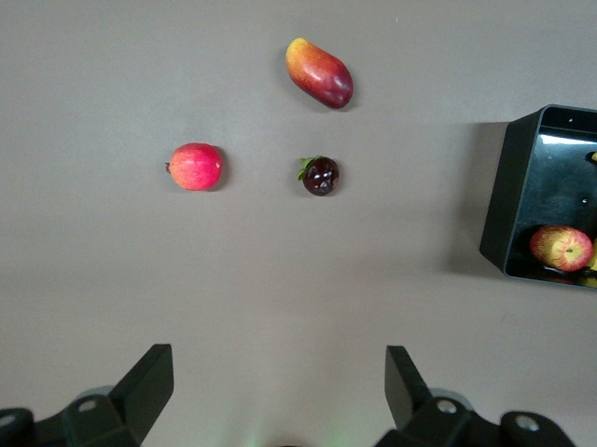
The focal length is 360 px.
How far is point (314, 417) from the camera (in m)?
0.682
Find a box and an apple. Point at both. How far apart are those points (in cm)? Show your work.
Box: at (521, 186), depth ≈ 49.7 cm
Apple: at (561, 248), depth ≈ 53.8 cm
Gap across the image ≈ 12.2 cm
Depth gap = 53.8 − 49.7 = 4.1 cm
Total distance = √(gap across the image² + depth gap²) = √(12.2² + 4.1²) = 12.9 cm
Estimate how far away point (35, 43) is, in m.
0.585
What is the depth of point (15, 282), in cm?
66.0
